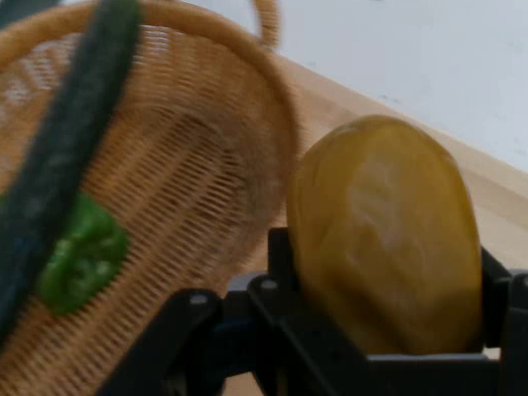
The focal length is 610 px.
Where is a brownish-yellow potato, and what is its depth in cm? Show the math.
Position in the image: (384, 231)
Edge pixels: (289, 238), (477, 232)
Span in pixels = sqrt((477 - 289)^2 + (238 - 232)^2) = 188 px
True span: about 4.7 cm
Depth = focal length * true span / span in pixels = 610 * 4.7 / 188 = 15.2 cm
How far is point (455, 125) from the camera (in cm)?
48.4
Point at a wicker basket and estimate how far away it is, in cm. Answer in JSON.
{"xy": [207, 165], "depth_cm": 45.9}
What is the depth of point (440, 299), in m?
0.14
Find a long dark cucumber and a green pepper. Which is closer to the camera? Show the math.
Long dark cucumber: at (48, 175), depth: about 34.0 cm
Green pepper: at (84, 253), depth: about 37.8 cm
Compare the depths: 34.0 < 37.8
Closer to the camera: long dark cucumber
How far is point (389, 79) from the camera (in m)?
0.52
